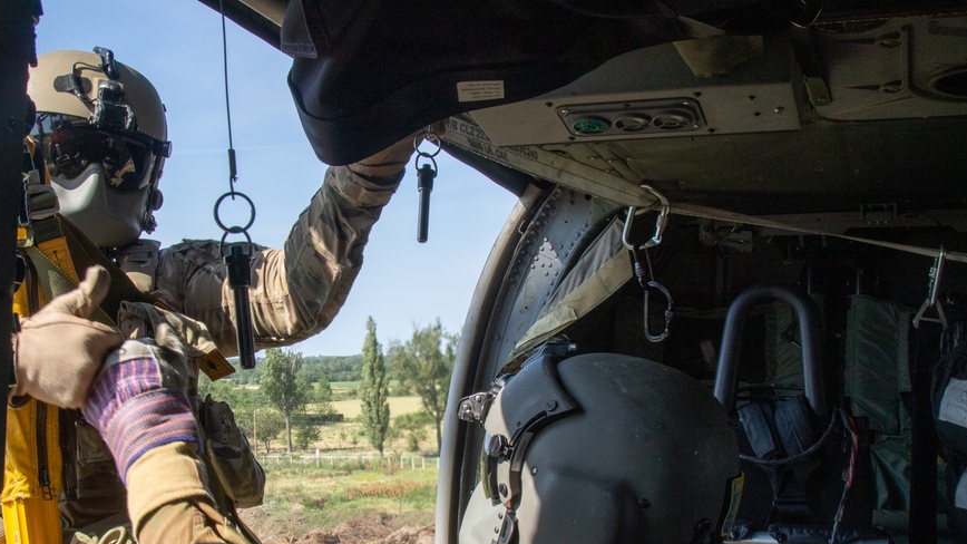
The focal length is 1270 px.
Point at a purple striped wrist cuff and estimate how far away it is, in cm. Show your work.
Position in the image: (148, 426)
Edge pixels: (108, 446), (188, 406)
Size in the image = sqrt((188 - 108)**2 + (446 - 406)**2) = 89 px
Physical size ~ 10.4 cm
Depth = focal length * physical size / size in the image = 1270 * 10.4 / 89 = 148.4 cm
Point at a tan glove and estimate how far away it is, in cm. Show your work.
Position in the image: (64, 346)
Edge pixels: (18, 404), (104, 270)
Size in the image = sqrt((104 - 18)**2 + (404 - 270)**2) = 159 px
Physical size ~ 18.6 cm
Depth = focal length * physical size / size in the image = 1270 * 18.6 / 159 = 148.6 cm
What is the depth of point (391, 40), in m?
1.79
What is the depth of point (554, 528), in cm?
167.3
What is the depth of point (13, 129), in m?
1.34
